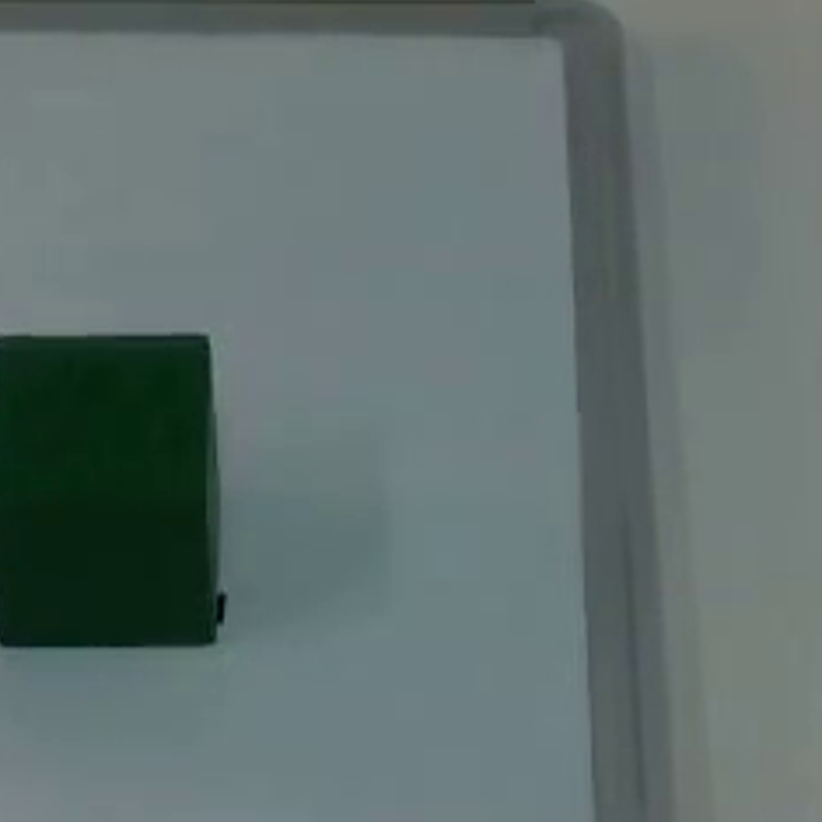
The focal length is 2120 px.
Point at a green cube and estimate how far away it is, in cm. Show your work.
Location: (96, 428)
Edges: (96, 337), (96, 645)
Size in pixels = 645 - 337 = 308 px
True size ≈ 6.7 cm
Distance from the camera = focal length * true size / size in pixels = 2120 * 6.7 / 308 = 46.1 cm
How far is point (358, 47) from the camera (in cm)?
59.9
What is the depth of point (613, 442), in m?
0.504
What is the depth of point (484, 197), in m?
0.558
